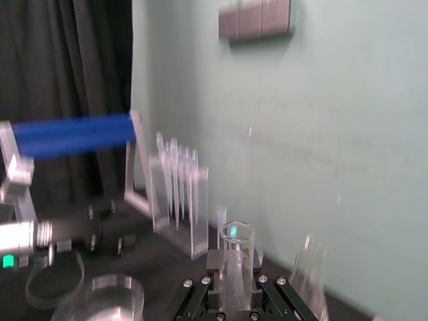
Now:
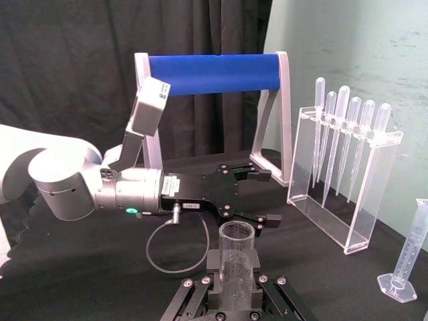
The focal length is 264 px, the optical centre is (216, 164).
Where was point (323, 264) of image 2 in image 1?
[177, 266]
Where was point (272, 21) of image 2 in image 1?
[136, 74]
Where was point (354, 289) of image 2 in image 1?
[195, 277]
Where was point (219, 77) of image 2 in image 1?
[83, 138]
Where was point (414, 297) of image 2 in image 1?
hidden
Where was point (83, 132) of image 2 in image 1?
out of view
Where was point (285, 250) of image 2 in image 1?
[150, 264]
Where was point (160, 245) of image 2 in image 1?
[40, 288]
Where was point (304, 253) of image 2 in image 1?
[164, 262]
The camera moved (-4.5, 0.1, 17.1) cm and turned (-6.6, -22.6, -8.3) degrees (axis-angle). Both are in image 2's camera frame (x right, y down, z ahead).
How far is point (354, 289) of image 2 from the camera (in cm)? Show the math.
Match in image 1: (195, 277)
Lens distortion: small
With the camera's turn undone = (195, 277) rotated by (6.6, 22.6, 8.3) degrees = (286, 249)
Disparity in x = 286 - 354 = -68 px
Pixels from centre = 286 - 216 = 70 px
Depth = (focal length · move right - pixels from centre · move ahead) / disparity = (264 · (-4.5) - 70 · 17.1) / (-68) = (-1188 - 1197) / (-68) = -2385 / (-68) = 35.1 cm
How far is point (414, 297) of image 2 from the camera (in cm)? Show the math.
Match in image 1: hidden, so can't triangulate
Depth ≈ 33.3 cm
